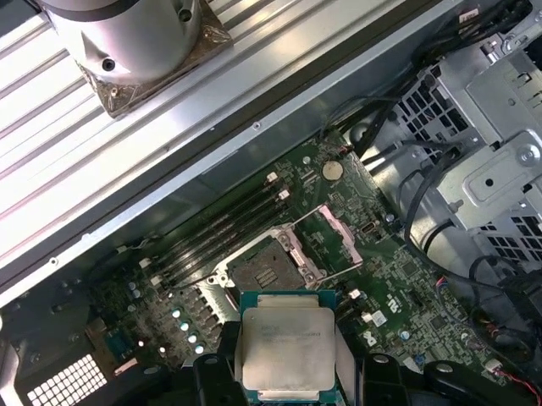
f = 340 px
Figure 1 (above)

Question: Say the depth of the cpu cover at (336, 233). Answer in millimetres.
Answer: 334 millimeters

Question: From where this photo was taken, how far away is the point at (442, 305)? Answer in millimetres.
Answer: 318 millimeters

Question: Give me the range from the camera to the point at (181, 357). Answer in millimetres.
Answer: 328 millimeters

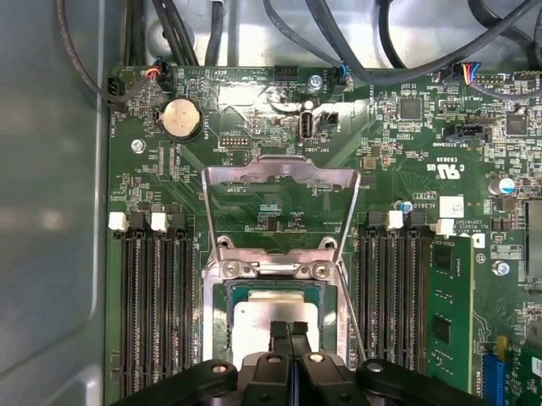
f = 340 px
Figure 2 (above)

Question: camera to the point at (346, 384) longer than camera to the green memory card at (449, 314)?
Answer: no

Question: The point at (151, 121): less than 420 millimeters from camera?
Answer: yes

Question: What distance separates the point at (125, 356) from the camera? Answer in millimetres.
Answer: 176 millimeters

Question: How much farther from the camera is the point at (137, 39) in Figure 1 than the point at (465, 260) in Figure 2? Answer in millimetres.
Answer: 163 millimeters

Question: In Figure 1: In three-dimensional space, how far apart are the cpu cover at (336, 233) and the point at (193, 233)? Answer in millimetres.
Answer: 142 millimeters

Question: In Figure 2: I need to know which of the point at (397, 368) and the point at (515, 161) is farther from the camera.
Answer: the point at (515, 161)

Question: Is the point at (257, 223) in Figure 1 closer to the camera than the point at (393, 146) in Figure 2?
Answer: no

